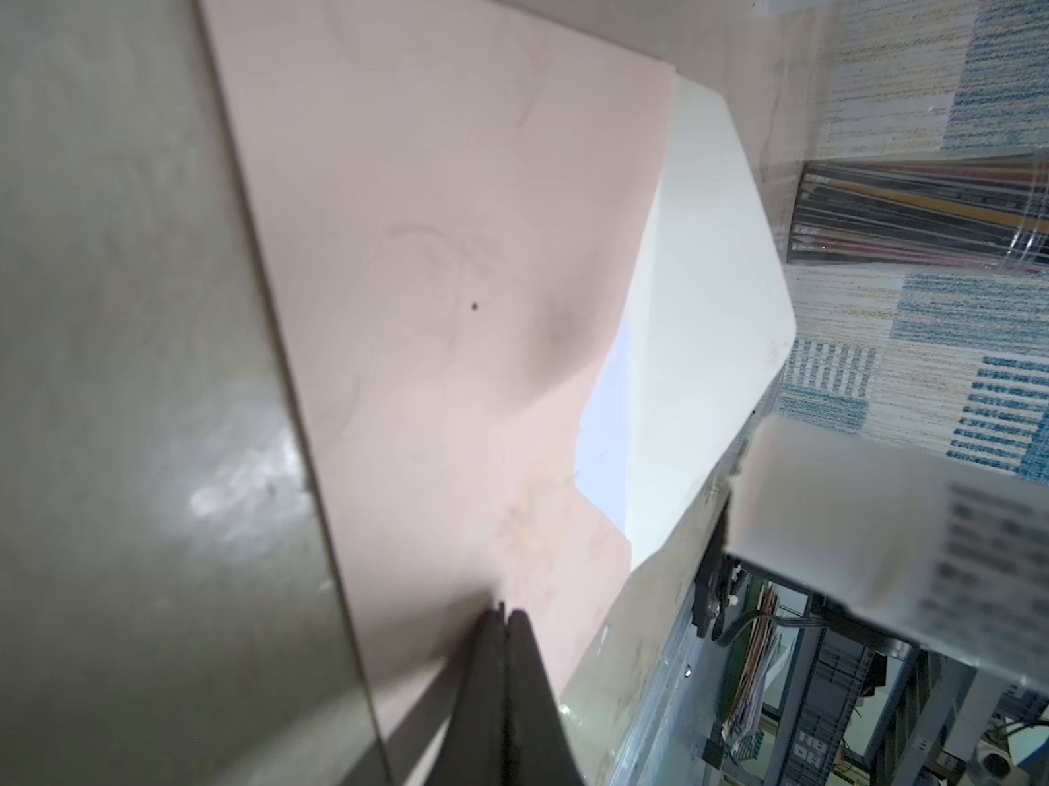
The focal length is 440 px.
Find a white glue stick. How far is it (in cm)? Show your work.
Position in the image: (1012, 573)
Endpoints: (929, 647), (1001, 474)
Size in the image = sqrt((1001 - 929)^2 + (647 - 474)^2) = 187 px
Actual size: about 2.3 cm
Distance = focal length * actual size / size in the image = 440 * 2.3 / 187 = 5.4 cm
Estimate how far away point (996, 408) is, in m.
0.504
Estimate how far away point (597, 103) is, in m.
0.087
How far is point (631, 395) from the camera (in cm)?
12.8
